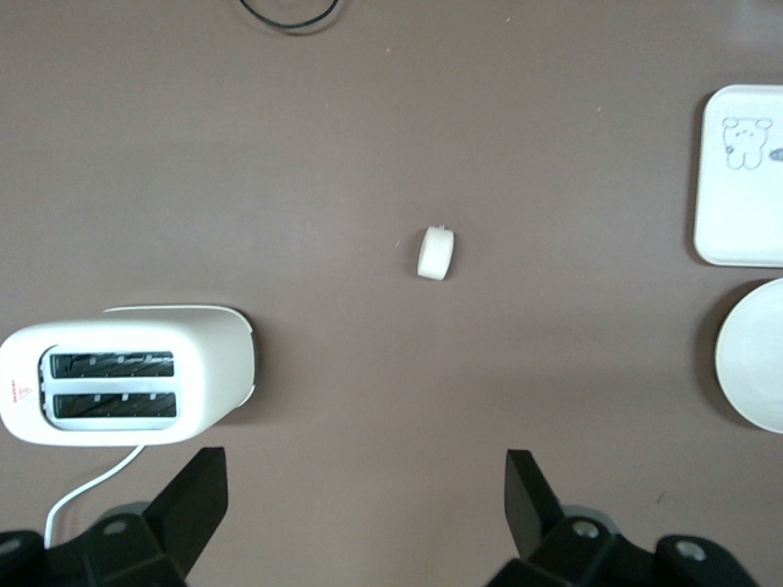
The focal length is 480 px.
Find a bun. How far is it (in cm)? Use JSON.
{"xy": [437, 253], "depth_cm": 57.4}
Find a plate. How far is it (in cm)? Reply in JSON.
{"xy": [755, 354], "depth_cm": 60.3}
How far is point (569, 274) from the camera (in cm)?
60.4
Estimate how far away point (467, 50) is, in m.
0.59
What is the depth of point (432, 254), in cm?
57.5
